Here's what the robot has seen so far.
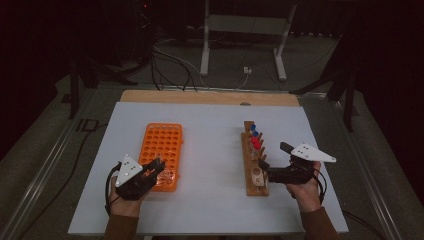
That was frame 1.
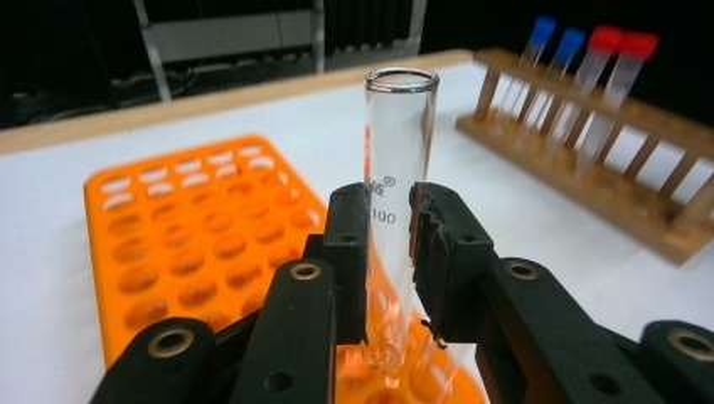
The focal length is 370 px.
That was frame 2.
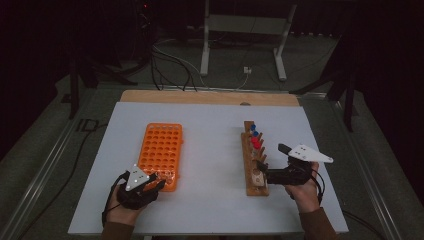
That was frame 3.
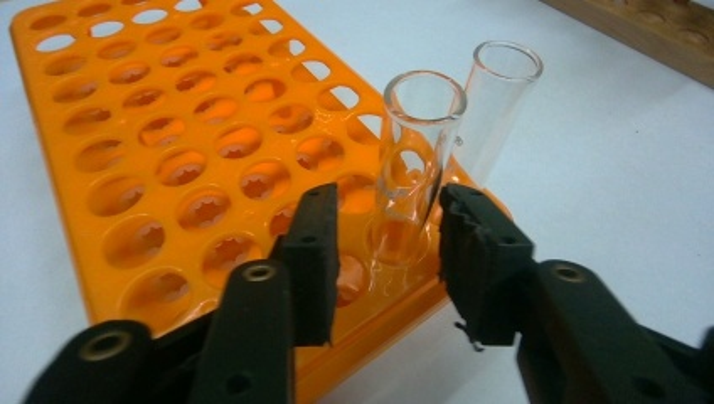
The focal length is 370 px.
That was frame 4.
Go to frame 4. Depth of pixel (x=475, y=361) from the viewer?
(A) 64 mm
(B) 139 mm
(B) 139 mm
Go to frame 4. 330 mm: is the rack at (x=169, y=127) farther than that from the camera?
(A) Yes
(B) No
(B) No
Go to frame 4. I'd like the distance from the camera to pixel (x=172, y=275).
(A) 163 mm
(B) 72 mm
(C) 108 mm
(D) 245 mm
(C) 108 mm
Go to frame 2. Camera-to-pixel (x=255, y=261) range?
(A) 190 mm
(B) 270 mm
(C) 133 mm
(A) 190 mm
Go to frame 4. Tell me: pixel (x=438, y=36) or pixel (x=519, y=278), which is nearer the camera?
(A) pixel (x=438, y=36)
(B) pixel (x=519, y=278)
(B) pixel (x=519, y=278)
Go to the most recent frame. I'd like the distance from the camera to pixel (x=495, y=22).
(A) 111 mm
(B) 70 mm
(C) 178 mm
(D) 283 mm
(D) 283 mm
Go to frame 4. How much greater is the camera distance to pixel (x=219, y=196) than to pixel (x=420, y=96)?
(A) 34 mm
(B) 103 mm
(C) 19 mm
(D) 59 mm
(D) 59 mm
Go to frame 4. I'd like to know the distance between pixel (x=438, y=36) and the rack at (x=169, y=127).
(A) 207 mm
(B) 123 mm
(A) 207 mm
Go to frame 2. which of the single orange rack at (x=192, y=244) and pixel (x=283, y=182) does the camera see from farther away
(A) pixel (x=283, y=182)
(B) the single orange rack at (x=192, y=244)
(A) pixel (x=283, y=182)
